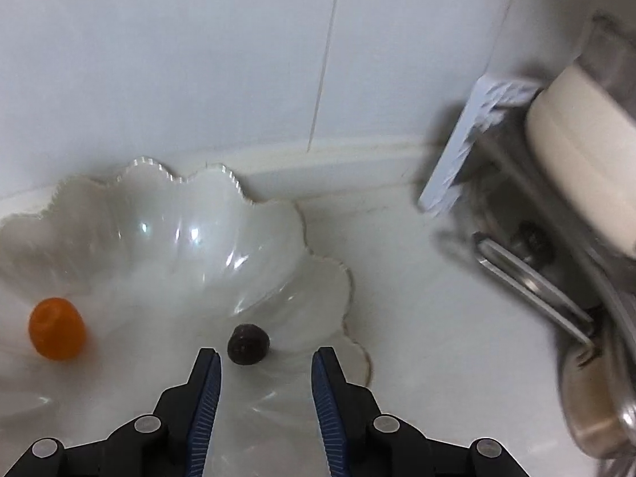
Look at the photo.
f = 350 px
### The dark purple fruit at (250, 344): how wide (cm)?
It's about 2.6 cm across.

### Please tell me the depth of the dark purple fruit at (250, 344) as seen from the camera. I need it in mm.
The depth is 230 mm.

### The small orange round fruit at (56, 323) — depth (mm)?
About 212 mm from the camera.

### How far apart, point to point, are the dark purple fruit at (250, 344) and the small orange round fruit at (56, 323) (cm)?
Best guess: 13.7 cm.

